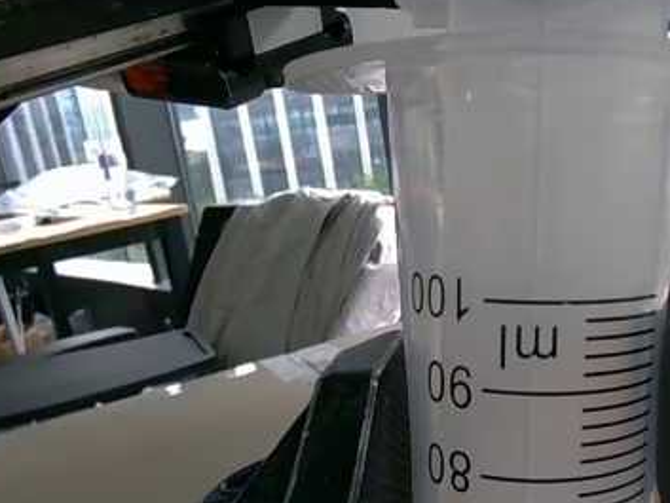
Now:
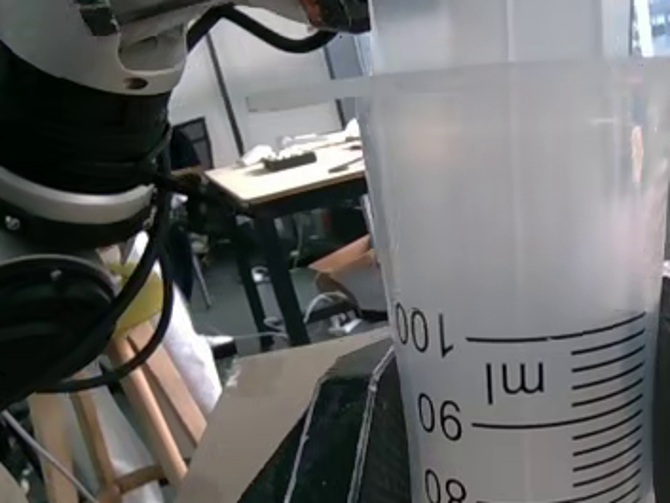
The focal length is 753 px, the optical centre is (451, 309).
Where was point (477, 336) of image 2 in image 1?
moved
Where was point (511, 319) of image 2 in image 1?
moved
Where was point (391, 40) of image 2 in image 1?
moved
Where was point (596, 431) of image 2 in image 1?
moved
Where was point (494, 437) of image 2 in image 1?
moved
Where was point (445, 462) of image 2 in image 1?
moved
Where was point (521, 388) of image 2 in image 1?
moved
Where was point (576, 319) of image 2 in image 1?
moved
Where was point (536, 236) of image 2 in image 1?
moved
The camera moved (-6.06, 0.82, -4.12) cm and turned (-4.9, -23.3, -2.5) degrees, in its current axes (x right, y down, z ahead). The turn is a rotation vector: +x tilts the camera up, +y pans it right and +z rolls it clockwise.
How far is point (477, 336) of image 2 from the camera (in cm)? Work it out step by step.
In image 1: it moved, so can't triangulate
Depth ≈ 7.9 cm
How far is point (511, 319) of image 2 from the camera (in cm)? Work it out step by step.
In image 1: it moved, so can't triangulate
Depth ≈ 7.7 cm
